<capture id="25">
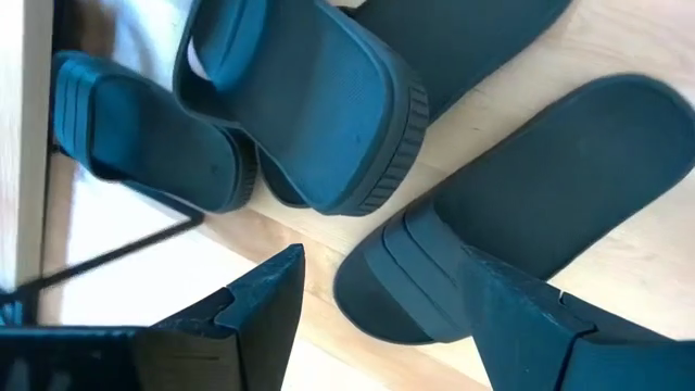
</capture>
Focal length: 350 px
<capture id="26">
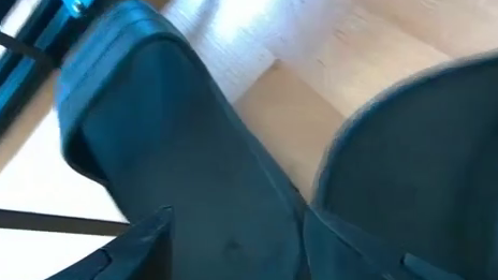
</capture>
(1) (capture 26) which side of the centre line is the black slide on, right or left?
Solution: left
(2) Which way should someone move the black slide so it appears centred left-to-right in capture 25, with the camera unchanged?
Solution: left
